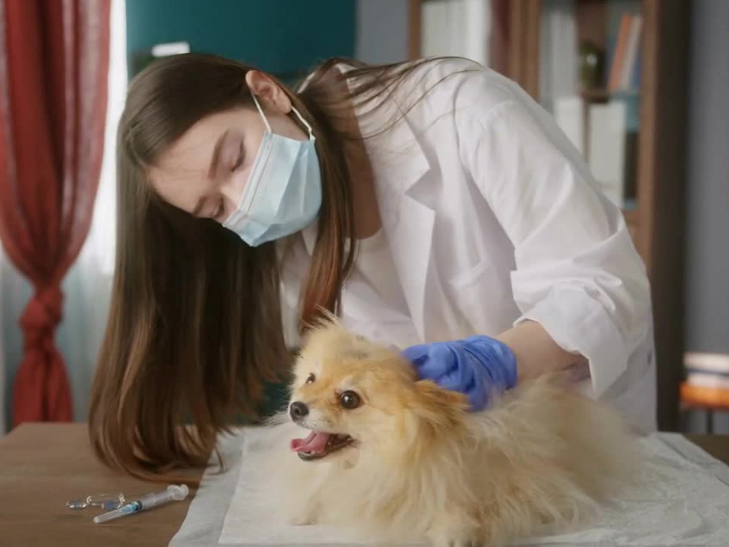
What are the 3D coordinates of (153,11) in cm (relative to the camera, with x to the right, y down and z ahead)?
(-86, -107, 330)

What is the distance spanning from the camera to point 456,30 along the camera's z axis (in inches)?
146

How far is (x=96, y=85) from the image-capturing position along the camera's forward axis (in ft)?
9.52

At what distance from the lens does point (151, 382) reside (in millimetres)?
1359

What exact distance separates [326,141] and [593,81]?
240 centimetres

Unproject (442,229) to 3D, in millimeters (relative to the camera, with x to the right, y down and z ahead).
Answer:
(137, -77, 1458)

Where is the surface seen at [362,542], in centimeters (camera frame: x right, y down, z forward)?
(0, 30, 92)

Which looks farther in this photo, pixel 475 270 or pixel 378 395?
pixel 475 270

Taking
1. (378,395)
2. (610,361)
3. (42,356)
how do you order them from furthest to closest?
(42,356)
(610,361)
(378,395)

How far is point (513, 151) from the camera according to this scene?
1271 millimetres

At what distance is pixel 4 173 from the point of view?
2720 millimetres

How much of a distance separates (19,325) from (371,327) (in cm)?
180

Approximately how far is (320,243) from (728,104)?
2843 mm

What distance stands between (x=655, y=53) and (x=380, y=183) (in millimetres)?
2255

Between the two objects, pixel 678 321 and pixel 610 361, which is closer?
pixel 610 361

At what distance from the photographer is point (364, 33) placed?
428 centimetres

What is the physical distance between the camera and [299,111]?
1405 mm

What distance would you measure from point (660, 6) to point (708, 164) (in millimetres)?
762

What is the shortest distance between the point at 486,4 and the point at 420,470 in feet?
10.1

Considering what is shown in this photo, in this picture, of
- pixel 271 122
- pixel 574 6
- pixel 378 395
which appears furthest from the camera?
pixel 574 6

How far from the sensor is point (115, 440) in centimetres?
125

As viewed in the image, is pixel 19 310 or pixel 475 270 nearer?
pixel 475 270

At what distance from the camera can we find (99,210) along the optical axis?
10.1ft
